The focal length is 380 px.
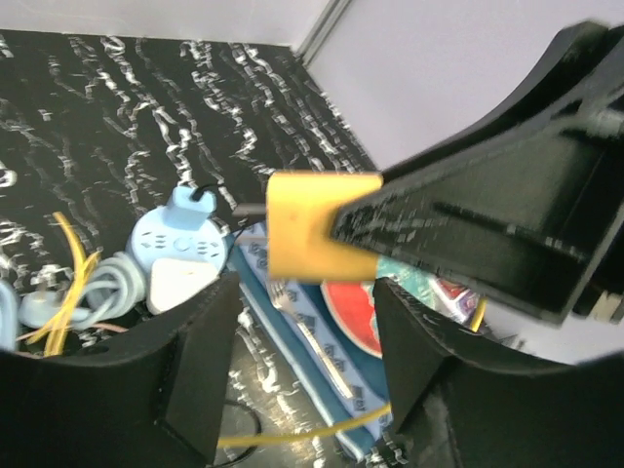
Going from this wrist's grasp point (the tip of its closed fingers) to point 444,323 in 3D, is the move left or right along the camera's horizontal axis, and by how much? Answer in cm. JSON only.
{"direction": "right", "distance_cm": 3.6}

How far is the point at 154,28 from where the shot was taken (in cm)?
57.7

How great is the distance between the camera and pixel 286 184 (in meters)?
0.139

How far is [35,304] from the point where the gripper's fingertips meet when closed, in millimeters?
284

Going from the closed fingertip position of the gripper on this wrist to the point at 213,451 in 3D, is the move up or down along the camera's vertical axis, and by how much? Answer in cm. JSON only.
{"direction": "down", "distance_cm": 4.3}

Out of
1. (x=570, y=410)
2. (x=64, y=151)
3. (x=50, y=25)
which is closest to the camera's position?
(x=570, y=410)

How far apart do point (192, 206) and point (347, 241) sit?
0.956 feet

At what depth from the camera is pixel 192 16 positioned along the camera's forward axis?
23.58 inches

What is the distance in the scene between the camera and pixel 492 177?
125mm

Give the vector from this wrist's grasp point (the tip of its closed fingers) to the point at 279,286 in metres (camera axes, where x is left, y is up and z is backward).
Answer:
(0.041, -0.043, -0.335)

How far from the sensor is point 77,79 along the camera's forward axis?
1.559ft

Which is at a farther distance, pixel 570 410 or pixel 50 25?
pixel 50 25

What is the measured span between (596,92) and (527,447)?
10.5 cm

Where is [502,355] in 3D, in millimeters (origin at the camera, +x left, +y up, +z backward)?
(-38, -24, -76)

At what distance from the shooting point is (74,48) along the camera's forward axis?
1.627 ft

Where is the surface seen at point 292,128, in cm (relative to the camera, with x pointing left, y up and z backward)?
(3.6, 19.2, -66.6)

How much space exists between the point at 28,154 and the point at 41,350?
21.0 cm

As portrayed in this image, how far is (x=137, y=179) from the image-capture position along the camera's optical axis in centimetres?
45.4

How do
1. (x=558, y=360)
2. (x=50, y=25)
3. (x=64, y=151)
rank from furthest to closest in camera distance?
(x=558, y=360) > (x=50, y=25) > (x=64, y=151)

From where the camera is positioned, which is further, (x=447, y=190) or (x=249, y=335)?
(x=249, y=335)

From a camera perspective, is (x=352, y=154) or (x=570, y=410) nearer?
(x=570, y=410)

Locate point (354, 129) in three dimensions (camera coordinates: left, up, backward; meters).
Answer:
(-0.088, 0.232, -0.814)

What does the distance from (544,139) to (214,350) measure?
0.119 metres

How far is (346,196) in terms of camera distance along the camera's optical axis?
0.450ft

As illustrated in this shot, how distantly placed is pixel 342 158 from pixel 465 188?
0.590 meters

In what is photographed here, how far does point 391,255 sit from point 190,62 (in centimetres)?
59.1

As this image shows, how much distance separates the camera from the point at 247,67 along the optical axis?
2.233 feet
